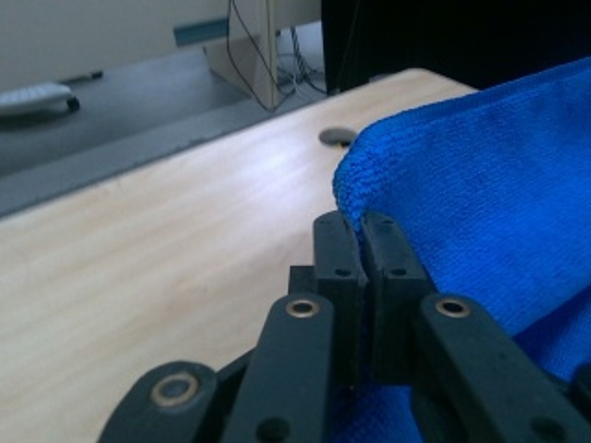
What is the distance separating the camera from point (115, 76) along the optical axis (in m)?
1.987

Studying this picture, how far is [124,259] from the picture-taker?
1.111ft

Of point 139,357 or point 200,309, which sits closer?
point 139,357

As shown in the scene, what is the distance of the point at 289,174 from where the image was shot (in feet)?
1.392

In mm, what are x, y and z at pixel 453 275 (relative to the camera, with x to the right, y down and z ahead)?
(57, 20, 142)

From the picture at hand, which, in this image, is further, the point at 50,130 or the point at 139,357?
the point at 50,130

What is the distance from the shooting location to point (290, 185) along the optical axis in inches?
16.14

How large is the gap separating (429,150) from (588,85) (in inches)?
4.07

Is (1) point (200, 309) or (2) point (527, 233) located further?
(1) point (200, 309)

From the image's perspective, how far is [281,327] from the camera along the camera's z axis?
65 millimetres

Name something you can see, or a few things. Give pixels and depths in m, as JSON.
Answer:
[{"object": "blue cloth", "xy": [547, 203], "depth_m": 0.169}]

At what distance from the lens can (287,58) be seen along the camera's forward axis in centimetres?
194.7

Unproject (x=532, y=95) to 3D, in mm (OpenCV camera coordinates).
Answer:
(103, -55, 169)

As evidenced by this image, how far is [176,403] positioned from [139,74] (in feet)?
7.286

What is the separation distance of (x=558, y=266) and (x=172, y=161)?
384mm

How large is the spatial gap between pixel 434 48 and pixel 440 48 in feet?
0.081

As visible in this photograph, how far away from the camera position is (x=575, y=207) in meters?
0.173

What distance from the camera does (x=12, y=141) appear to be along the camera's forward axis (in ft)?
5.089
